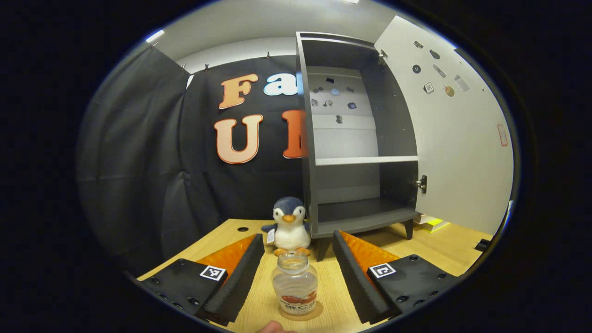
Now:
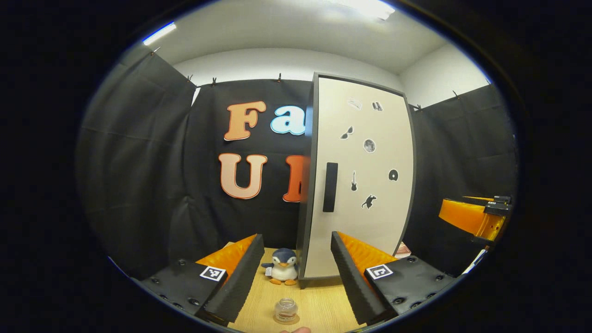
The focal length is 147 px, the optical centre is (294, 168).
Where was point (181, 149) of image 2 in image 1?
[177, 125]
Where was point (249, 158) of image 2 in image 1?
[244, 119]
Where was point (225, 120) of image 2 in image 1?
[219, 93]
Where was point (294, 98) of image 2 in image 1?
[284, 68]
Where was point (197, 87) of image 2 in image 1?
[191, 74]
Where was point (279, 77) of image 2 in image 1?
[268, 54]
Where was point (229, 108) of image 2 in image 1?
[223, 83]
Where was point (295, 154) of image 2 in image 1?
[291, 109]
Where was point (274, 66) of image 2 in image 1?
[263, 50]
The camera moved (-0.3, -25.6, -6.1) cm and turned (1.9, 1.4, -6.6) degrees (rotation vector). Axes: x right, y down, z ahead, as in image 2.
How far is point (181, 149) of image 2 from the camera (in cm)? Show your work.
Same point in image 1: (177, 125)
Lens distortion: too large to triangulate
Estimated depth ≈ 79.2 cm
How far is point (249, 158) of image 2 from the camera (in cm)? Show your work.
Same point in image 1: (244, 119)
Lens distortion: too large to triangulate
Estimated depth ≈ 87.6 cm
